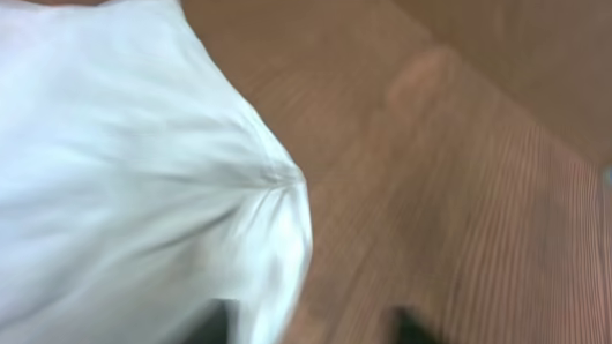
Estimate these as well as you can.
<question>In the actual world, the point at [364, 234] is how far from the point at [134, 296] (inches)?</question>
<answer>7.9</answer>
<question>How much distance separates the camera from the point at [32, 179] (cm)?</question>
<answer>25.5</answer>
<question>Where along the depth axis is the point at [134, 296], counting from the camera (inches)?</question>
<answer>9.6</answer>
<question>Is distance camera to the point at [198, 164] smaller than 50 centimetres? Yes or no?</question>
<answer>Yes.</answer>
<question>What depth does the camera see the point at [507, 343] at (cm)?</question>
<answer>35.4</answer>
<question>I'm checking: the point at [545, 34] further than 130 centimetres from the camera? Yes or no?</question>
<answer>No.</answer>
